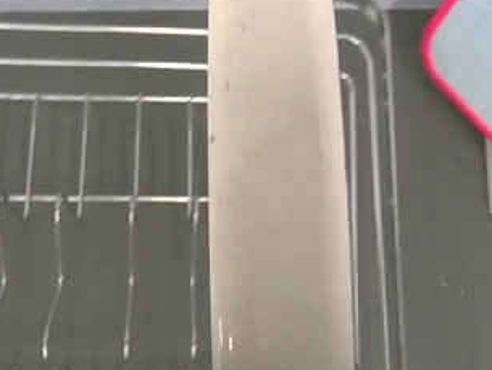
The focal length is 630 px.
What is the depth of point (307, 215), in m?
0.073
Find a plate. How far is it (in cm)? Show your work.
Pixel: (275, 128)
Edge pixels: (210, 273), (350, 268)
Size in the image = √((350 − 210)² + (273 − 268)²) = 140 px
True size ≈ 1.6 cm
Distance from the camera = focal length × true size / size in the image = 630 × 1.6 / 140 = 7.2 cm
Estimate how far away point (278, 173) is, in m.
0.073
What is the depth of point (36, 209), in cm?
37.4
